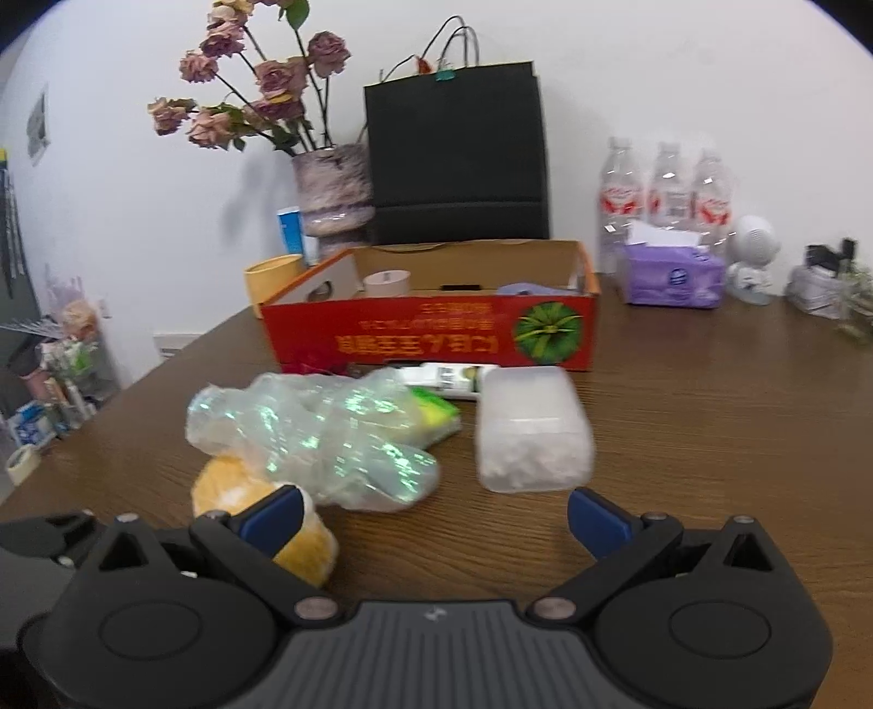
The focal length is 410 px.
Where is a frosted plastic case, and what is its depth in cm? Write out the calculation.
Position in the image: (534, 442)
Endpoints: (476, 431), (590, 427)
Size in pixels = √((590 - 476)² + (431 - 427)²) = 114 px
Physical size ≈ 6.6 cm
Distance from the camera = focal length × physical size / size in pixels = 410 × 6.6 / 114 = 23.7 cm
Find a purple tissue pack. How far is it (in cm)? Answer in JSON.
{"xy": [680, 276], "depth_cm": 43.0}
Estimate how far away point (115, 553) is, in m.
0.061
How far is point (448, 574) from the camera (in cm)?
19.3
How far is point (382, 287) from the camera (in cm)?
45.6
